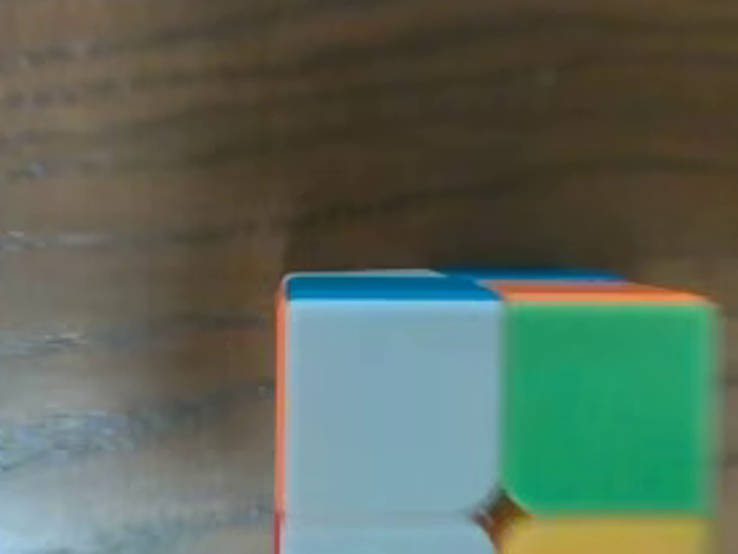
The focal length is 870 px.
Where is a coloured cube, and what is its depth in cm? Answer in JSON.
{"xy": [496, 451], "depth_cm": 9.6}
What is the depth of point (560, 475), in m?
0.097
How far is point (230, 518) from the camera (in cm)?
14.4
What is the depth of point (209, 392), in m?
0.143
